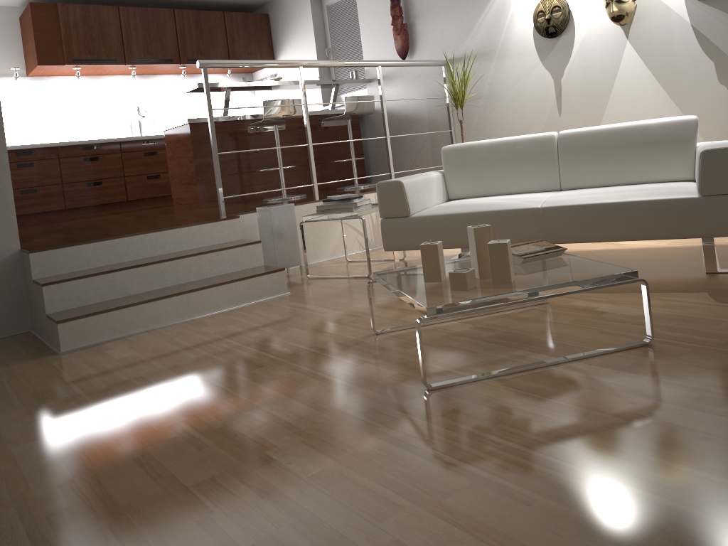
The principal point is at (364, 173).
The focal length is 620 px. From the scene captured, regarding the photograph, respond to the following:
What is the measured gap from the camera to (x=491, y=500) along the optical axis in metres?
1.26

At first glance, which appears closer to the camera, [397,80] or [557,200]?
[557,200]

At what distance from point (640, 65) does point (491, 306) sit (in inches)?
114

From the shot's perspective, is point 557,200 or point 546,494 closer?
point 546,494

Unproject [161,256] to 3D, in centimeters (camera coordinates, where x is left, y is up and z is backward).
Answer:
(116, -48, -357)

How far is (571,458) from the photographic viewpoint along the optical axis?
1.38m

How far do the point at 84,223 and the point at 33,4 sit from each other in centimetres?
247

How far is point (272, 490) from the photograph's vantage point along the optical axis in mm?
1400

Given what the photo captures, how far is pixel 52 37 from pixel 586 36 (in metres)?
5.13

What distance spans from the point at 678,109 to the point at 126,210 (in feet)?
17.6

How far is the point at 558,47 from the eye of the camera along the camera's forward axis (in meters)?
4.62

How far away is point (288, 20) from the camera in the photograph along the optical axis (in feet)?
24.6

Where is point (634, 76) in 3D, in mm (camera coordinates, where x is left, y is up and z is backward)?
(-1818, 652, -4185)

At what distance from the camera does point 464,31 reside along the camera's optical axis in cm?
533

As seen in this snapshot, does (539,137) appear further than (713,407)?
Yes

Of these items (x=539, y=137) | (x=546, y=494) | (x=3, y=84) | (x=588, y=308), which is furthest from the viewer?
(x=3, y=84)

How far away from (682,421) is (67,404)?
6.25ft

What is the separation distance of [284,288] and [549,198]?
155 centimetres

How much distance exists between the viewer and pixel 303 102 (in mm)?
4616

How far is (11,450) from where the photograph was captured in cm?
181

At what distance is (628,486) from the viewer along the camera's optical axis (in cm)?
125

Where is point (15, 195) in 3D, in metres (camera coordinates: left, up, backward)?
(3.38, -0.22, -6.04)

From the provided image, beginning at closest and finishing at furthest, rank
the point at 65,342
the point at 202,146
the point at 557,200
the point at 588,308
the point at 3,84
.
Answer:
the point at 588,308, the point at 65,342, the point at 557,200, the point at 202,146, the point at 3,84
